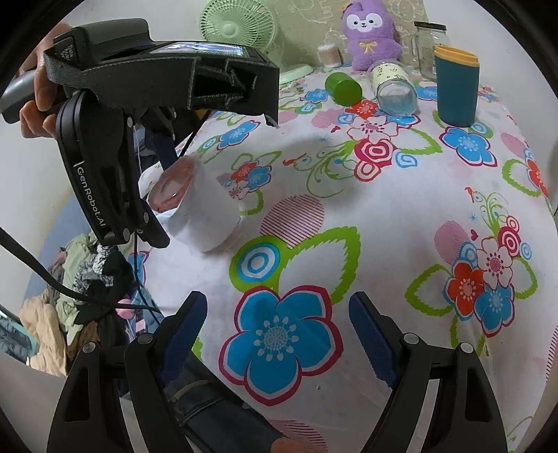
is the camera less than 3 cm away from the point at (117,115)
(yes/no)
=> No.
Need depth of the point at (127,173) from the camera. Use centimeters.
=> About 10.3 cm.
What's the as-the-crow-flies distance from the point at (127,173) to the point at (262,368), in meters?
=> About 0.154 m apart.
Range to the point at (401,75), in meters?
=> Somewhere near 0.175 m.
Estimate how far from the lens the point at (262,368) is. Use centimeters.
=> It's 12.6 cm away.
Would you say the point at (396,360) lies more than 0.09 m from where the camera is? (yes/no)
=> No.
